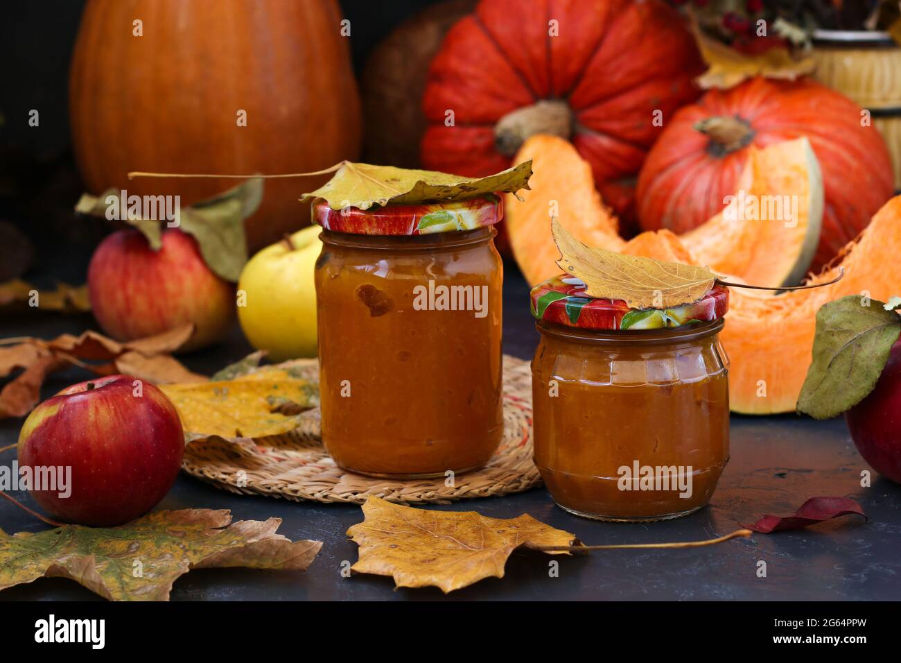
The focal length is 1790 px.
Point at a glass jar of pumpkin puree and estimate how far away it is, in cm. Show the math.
Position in the image: (410, 336)
Edges: (410, 206), (410, 476)
Apparent span = 476 - 206 = 270 px
Real span ≈ 12.1 cm
Depth = focal length × real span / apparent span = 1790 × 12.1 / 270 = 80.2 cm
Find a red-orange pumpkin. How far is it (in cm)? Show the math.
Position in the image: (765, 122)
Edges: (644, 164), (888, 152)
Apparent span = √((888 - 644)² + (164 - 152)²) = 244 px
Real span ≈ 15.4 cm
Depth = focal length × real span / apparent span = 1790 × 15.4 / 244 = 113.0 cm
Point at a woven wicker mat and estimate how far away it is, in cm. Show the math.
Position in the image: (333, 483)
Edges: (188, 471), (531, 447)
Apparent span = √((531 - 188)² + (471 - 447)²) = 344 px
Real span ≈ 16.2 cm
Depth = focal length × real span / apparent span = 1790 × 16.2 / 344 = 84.3 cm
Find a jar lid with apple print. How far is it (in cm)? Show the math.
Position in the image: (616, 312)
Edges: (531, 303), (724, 314)
Apparent span = √((724 - 531)² + (314 - 303)²) = 193 px
Real span ≈ 8.1 cm
Depth = focal length × real span / apparent span = 1790 × 8.1 / 193 = 75.1 cm
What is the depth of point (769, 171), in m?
1.041
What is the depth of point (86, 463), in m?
0.767
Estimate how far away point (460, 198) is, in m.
0.793
